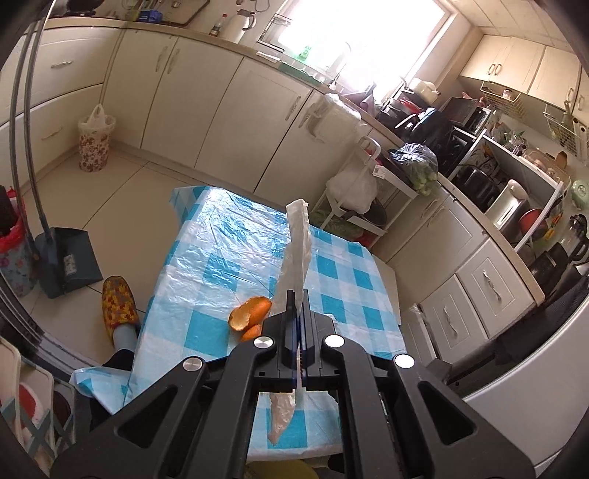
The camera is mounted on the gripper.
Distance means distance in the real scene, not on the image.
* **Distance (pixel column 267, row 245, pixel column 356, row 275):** 238 millimeters
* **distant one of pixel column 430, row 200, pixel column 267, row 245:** Pixel column 430, row 200
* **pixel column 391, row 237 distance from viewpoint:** 1206 millimeters
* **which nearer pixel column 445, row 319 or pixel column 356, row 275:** Pixel column 356, row 275
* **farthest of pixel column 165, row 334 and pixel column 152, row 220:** Pixel column 152, row 220
